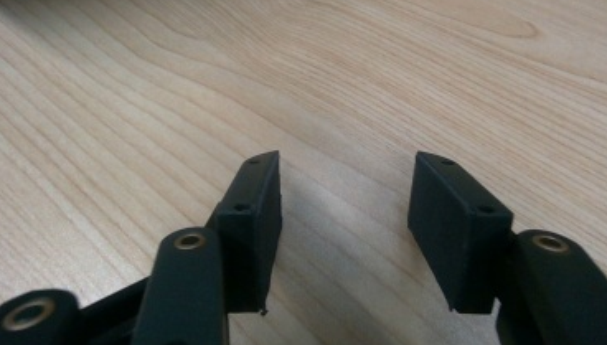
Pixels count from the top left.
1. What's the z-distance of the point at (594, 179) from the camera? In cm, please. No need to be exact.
11 centimeters
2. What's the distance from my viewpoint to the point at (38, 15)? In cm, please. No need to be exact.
16 centimeters
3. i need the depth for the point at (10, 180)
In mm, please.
120 millimeters
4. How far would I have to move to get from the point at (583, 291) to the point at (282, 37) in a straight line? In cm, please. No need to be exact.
13 centimeters
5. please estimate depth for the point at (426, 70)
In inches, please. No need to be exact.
5 inches
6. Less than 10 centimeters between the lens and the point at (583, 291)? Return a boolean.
true
